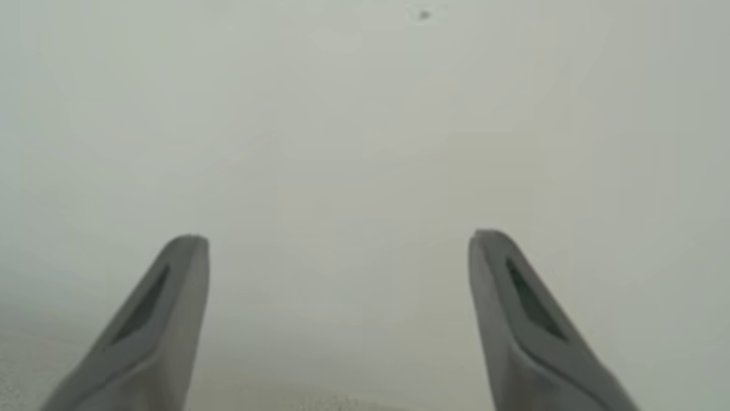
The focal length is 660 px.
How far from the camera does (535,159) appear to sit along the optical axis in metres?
0.48

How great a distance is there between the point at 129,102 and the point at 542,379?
1.331 ft

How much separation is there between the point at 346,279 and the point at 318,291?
0.082 feet

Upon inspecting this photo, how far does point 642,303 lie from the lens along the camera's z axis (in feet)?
1.85

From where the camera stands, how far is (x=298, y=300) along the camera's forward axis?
0.53 metres

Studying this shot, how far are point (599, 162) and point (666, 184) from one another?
0.201 ft

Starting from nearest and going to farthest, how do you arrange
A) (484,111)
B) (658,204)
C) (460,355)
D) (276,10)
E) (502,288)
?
1. (502,288)
2. (276,10)
3. (484,111)
4. (658,204)
5. (460,355)

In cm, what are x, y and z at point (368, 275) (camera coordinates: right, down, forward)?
(0.3, 5.5, 52.4)

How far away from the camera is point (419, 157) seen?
47.4 cm

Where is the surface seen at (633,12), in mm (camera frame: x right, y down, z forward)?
(180, -129, 434)

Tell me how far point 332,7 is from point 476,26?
9.6 cm

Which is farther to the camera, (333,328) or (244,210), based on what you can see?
(333,328)

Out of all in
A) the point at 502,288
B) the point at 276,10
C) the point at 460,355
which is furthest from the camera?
the point at 460,355

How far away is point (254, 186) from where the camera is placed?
1.559ft

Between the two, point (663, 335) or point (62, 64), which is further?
point (663, 335)

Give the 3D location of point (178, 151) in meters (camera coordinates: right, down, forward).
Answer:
(-0.130, -0.037, 0.456)

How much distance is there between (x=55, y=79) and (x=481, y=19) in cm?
28.2

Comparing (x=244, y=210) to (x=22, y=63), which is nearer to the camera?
(x=22, y=63)

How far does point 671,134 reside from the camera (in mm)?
483

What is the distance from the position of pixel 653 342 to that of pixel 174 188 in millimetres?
433

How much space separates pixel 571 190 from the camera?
500mm

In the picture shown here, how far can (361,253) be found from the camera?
0.51m

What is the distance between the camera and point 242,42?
0.42 metres
